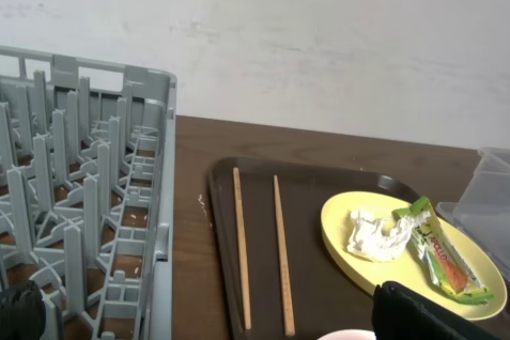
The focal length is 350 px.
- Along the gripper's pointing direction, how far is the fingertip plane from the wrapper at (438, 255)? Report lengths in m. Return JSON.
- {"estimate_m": 0.22}
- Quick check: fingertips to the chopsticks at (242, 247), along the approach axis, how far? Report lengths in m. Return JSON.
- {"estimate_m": 0.21}
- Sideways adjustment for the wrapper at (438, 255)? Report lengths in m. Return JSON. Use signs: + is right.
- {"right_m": 0.24}
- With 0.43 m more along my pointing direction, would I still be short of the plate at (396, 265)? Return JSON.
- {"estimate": false}
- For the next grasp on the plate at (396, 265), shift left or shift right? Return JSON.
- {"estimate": "right"}
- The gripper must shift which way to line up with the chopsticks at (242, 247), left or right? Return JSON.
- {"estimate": "right"}
